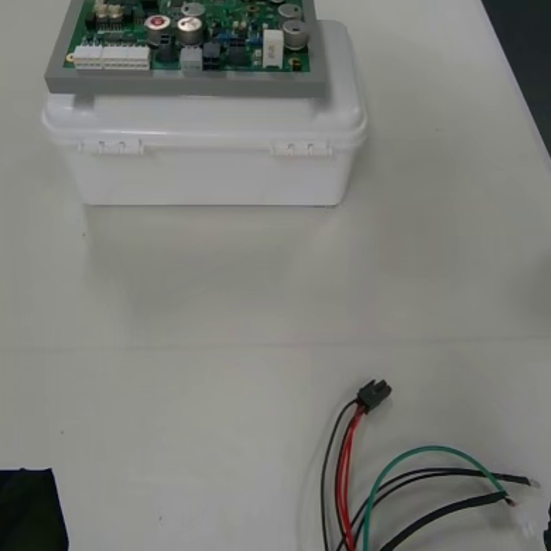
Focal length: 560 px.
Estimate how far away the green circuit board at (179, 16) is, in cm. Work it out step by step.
True size ~ 17.4 cm
Edges: (77, 15), (301, 19)
Apparent size = sqrt((301 - 77)**2 + (19 - 15)**2) = 224 px
Depth = focal length * true size / apparent size = 560 * 17.4 / 224 = 43.5 cm
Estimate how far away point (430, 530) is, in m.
0.358
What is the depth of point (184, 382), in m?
0.407
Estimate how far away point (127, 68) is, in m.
0.385
